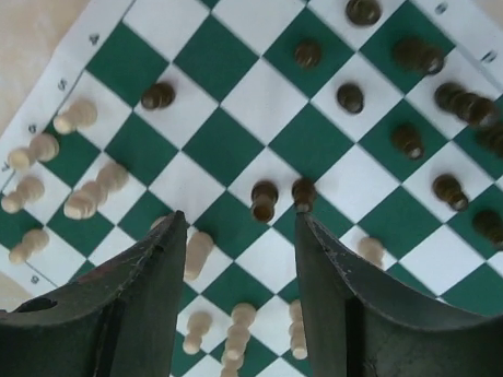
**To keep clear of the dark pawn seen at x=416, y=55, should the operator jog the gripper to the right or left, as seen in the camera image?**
left

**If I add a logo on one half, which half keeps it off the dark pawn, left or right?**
left

